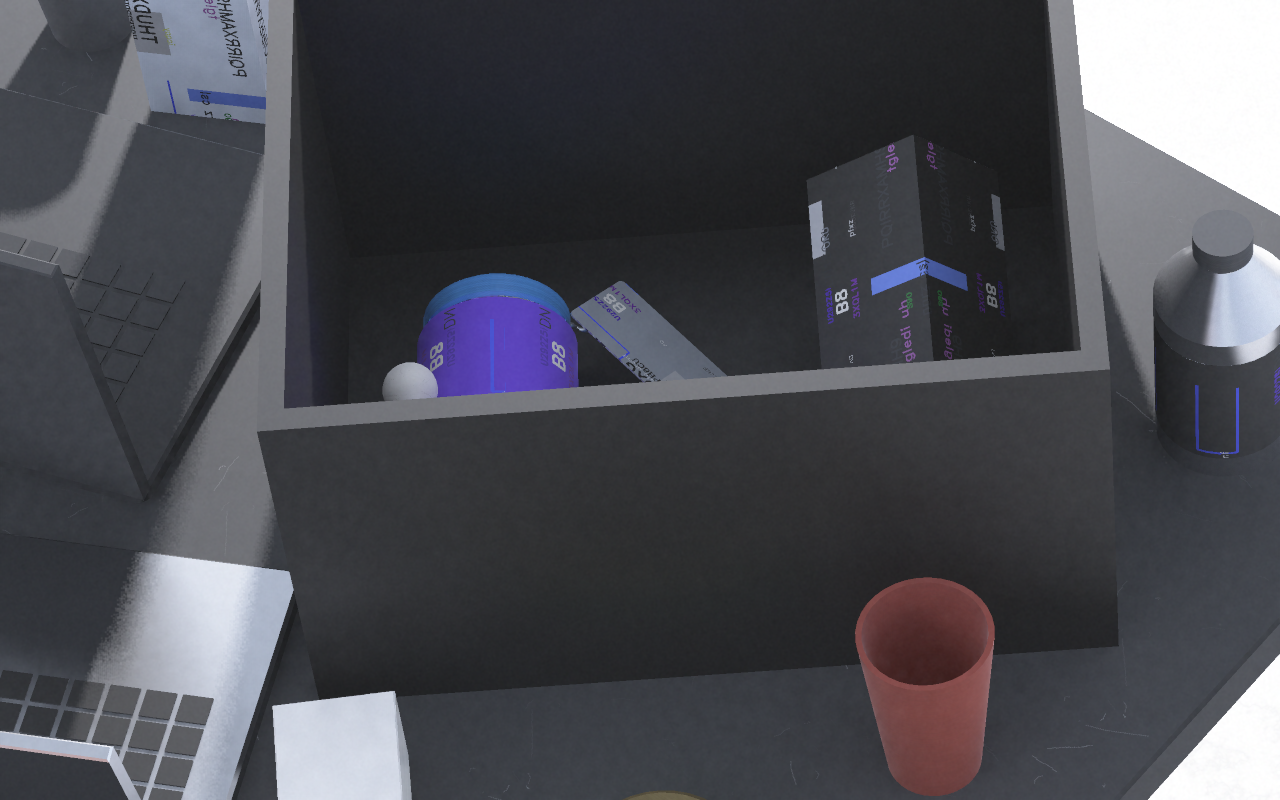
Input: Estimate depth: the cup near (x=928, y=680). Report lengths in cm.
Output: 263 cm.
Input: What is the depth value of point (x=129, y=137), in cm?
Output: 293 cm.
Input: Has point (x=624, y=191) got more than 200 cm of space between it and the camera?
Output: Yes.
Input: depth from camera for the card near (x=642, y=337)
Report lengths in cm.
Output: 278 cm.
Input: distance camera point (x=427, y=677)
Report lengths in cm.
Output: 268 cm.
